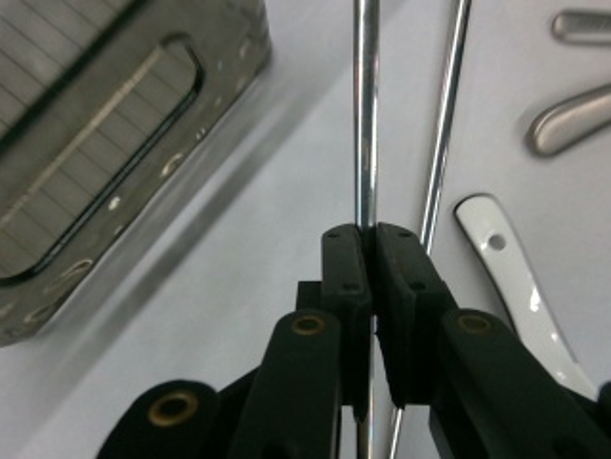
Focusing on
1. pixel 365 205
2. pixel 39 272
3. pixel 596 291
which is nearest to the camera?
pixel 365 205

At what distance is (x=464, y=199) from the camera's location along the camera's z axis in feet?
0.52

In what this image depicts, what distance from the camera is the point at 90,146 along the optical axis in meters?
0.11

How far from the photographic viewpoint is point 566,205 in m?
0.16

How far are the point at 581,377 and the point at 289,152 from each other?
13.9 centimetres

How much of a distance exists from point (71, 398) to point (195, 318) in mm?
54

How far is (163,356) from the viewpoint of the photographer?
0.16 metres

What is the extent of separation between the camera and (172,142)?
14.3cm

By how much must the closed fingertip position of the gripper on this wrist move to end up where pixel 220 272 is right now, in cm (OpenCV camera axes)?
(-4.9, 0.9, 4.8)

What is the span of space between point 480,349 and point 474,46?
14.6cm

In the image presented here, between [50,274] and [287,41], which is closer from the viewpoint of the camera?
[50,274]

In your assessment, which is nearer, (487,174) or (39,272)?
(39,272)

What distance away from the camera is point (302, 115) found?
16.5 cm

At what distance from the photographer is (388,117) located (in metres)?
0.16

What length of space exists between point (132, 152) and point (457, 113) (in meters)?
0.12

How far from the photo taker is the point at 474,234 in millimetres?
153

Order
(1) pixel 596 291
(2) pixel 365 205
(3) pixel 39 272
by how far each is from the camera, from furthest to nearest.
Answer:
(1) pixel 596 291, (3) pixel 39 272, (2) pixel 365 205

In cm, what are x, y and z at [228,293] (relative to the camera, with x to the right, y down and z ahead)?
(-2.9, 2.4, 16.0)

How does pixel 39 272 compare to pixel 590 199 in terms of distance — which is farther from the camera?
pixel 590 199

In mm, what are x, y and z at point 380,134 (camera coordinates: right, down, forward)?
(30, -38, 163)

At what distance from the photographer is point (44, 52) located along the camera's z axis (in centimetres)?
9.0

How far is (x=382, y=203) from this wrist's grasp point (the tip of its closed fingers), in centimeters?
5.3

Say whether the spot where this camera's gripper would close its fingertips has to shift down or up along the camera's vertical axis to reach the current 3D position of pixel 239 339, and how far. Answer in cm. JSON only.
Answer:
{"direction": "down", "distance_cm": 3.4}

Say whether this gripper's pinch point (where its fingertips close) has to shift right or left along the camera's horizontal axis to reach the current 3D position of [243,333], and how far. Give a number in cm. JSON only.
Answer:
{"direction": "left", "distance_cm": 4.0}

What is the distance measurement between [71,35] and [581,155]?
17.4 centimetres

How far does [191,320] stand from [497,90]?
0.15 m

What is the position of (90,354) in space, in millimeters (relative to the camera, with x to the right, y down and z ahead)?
(-80, 47, 159)
